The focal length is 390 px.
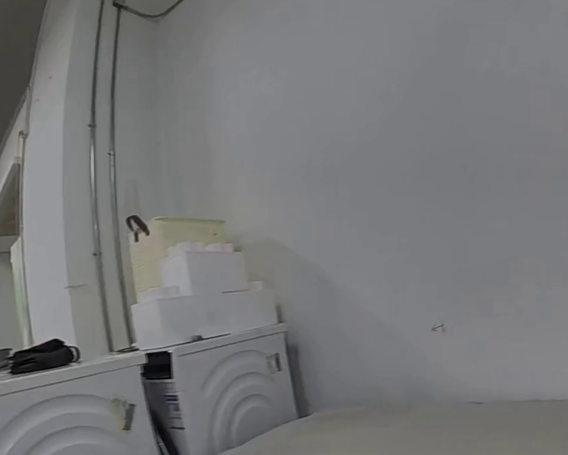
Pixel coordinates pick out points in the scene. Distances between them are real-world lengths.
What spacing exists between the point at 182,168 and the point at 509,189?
5.610 ft

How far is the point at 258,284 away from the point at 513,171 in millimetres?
1051

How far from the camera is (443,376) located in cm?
118.1

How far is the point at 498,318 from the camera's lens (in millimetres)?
1097

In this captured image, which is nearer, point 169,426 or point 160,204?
point 169,426

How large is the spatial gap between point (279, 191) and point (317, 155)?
0.794 feet

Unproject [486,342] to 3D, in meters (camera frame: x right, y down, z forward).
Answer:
(0.667, 0.351, 1.108)

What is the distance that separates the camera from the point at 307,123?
1.667m

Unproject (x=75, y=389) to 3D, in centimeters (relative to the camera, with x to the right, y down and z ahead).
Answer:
(-51.7, 36.0, 79.2)

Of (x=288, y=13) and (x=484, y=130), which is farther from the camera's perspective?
(x=288, y=13)

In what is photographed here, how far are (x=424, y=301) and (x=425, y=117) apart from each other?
669 millimetres

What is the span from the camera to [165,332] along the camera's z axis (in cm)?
110.0

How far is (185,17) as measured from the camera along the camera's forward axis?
7.916 ft

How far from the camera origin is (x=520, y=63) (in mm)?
1128

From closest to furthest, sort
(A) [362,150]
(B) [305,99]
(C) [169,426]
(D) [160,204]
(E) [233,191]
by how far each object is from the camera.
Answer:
(C) [169,426], (A) [362,150], (B) [305,99], (E) [233,191], (D) [160,204]

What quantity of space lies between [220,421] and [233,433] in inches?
2.73

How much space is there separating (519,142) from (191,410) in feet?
4.421

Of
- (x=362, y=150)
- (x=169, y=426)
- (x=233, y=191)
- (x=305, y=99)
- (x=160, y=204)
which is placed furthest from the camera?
(x=160, y=204)

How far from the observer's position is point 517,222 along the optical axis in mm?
1099

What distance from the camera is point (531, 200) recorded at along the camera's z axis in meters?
1.077

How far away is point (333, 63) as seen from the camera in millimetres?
1615

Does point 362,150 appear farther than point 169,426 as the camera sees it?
Yes

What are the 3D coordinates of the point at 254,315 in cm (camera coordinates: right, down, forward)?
(-11.6, 33.2, 144.2)
